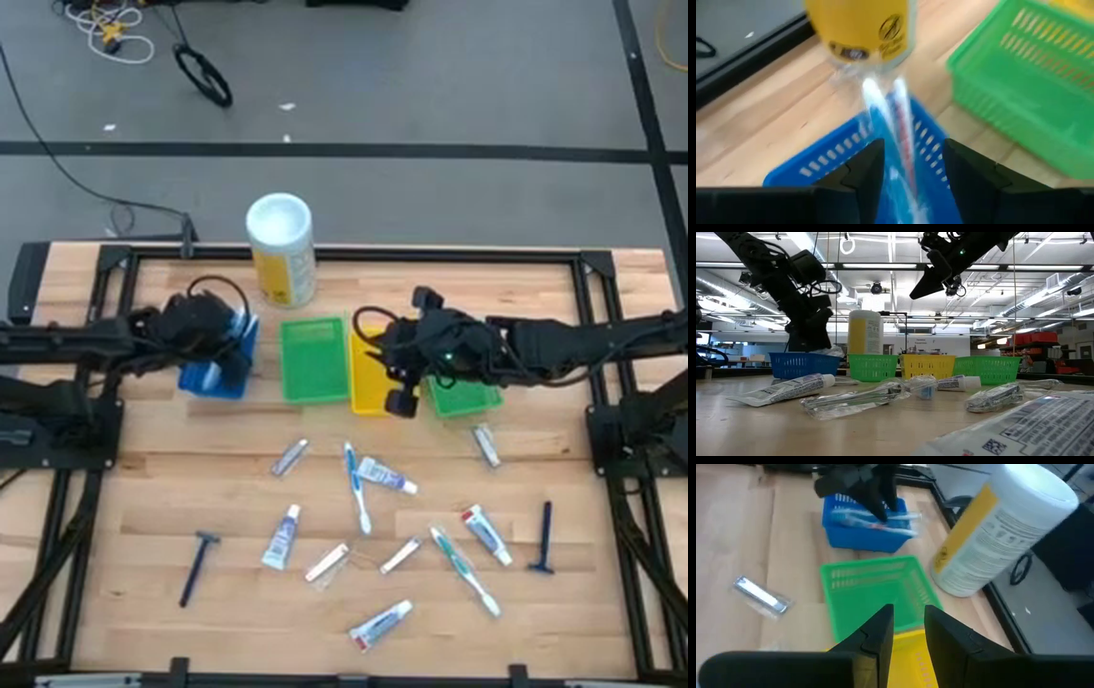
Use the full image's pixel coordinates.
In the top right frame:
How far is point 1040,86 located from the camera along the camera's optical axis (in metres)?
0.206

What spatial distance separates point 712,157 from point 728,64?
0.098 m

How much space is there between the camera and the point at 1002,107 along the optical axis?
0.146 metres

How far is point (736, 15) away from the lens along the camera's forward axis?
1.441 metres

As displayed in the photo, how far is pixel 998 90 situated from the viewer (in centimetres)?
20.6

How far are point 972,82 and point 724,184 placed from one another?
0.229 metres

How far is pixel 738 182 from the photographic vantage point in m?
0.179

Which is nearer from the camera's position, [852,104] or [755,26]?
[852,104]

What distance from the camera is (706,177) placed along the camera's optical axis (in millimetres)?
182

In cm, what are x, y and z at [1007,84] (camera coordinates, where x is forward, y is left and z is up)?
(20.8, -11.5, 3.1)

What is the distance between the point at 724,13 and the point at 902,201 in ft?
6.506

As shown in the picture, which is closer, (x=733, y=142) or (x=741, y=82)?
(x=733, y=142)

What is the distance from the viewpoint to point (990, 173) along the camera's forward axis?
6.6 cm

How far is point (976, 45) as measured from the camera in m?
0.181

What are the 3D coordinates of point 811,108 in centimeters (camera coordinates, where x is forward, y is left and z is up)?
(20.7, 8.8, 0.5)

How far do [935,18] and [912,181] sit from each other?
206mm

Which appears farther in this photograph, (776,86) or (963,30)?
(963,30)
